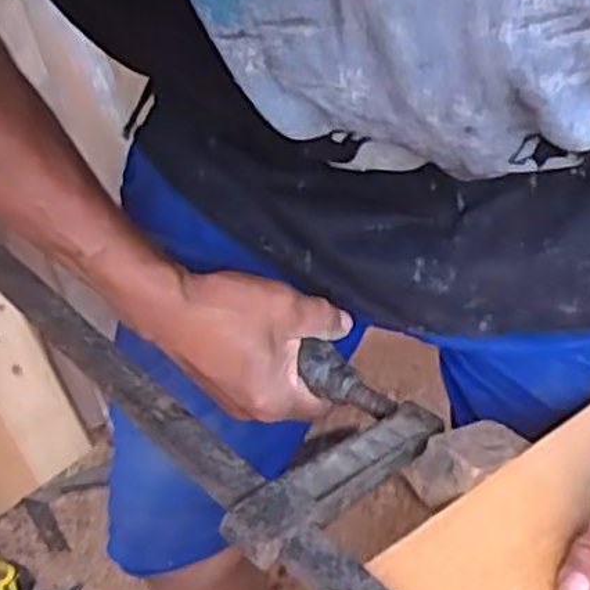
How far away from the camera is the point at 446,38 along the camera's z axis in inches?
11.28

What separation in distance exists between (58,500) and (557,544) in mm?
961

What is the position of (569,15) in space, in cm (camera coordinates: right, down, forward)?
(8.3, -8.4, 27.5)

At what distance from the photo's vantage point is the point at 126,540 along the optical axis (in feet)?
2.055

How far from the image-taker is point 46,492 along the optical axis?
48.40 inches

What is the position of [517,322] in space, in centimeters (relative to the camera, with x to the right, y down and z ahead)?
(13.6, 1.7, 54.3)

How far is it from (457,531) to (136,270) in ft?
0.731

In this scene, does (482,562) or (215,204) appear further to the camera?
(215,204)

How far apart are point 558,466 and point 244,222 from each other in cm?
24.3

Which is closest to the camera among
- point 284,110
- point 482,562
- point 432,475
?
point 284,110

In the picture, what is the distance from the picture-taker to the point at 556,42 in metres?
0.286

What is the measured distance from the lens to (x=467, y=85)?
1.013ft

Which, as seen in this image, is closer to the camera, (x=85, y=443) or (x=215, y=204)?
(x=215, y=204)

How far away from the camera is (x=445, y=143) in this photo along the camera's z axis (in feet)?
1.178

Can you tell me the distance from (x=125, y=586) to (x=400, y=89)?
36.35 inches

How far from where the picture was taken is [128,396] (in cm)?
45.2

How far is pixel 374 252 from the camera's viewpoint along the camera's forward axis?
51.8 centimetres

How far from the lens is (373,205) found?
52.3 cm

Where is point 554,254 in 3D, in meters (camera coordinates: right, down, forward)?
(0.149, -0.023, 0.513)

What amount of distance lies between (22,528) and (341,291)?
820mm

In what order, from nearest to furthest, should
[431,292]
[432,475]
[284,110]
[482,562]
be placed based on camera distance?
[284,110]
[482,562]
[432,475]
[431,292]

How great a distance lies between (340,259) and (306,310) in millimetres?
37

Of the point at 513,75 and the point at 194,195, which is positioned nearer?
the point at 513,75
